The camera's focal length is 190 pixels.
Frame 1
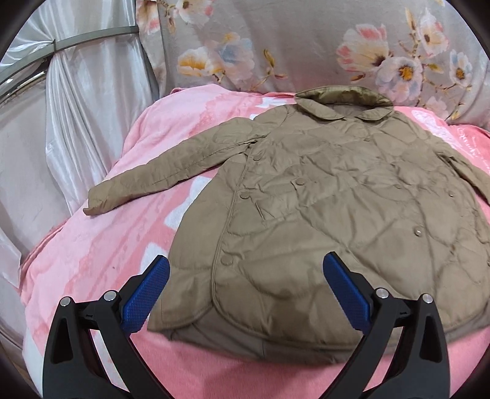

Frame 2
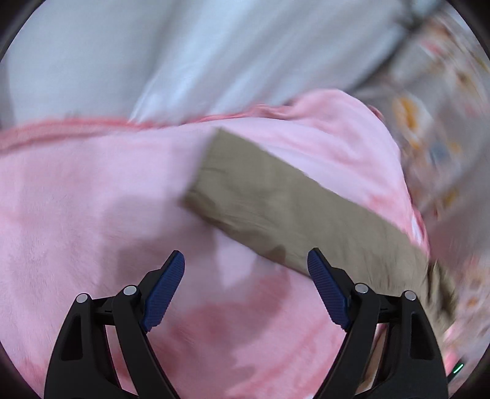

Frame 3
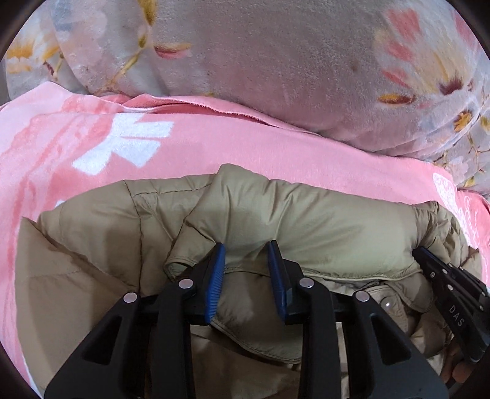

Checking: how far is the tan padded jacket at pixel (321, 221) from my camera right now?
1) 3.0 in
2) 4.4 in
2
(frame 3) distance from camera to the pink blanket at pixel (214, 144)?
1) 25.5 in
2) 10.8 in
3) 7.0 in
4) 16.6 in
3
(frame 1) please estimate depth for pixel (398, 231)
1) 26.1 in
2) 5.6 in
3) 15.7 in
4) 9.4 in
2
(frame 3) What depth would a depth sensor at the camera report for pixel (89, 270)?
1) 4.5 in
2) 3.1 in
2
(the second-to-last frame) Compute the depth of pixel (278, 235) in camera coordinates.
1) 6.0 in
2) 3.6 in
1
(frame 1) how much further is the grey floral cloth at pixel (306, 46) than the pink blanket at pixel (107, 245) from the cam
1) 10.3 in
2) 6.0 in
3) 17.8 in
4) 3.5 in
2
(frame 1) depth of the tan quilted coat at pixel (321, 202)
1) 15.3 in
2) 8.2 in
2
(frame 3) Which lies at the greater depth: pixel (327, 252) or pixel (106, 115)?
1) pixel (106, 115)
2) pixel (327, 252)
1
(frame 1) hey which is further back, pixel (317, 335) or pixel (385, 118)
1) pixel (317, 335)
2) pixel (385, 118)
2
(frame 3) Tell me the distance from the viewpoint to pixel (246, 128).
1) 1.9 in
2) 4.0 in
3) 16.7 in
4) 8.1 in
4
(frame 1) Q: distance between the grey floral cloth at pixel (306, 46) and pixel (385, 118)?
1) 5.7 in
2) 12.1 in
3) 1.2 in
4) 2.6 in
2
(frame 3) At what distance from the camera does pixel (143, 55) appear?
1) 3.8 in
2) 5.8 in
2
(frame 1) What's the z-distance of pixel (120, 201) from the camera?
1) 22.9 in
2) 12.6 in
2
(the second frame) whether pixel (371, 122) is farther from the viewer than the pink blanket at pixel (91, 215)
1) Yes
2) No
1
